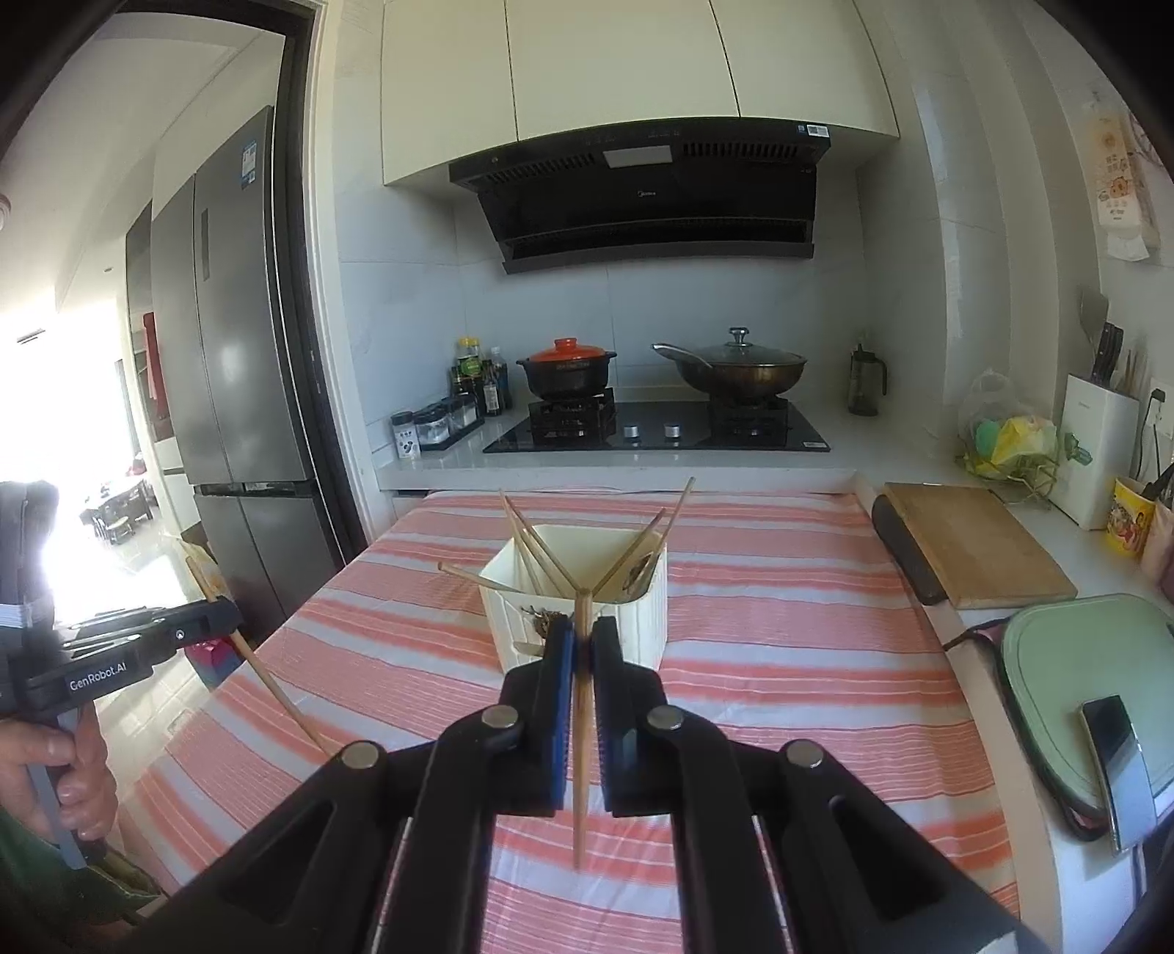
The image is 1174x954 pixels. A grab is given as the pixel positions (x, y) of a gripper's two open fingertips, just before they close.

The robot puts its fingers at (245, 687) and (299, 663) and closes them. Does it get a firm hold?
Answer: Yes

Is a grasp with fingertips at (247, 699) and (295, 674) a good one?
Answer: Yes

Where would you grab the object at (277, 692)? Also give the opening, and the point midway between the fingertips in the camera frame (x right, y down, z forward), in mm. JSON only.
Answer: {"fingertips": [[251, 637], [264, 717]], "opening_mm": 89, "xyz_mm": [-201, 103, 214]}

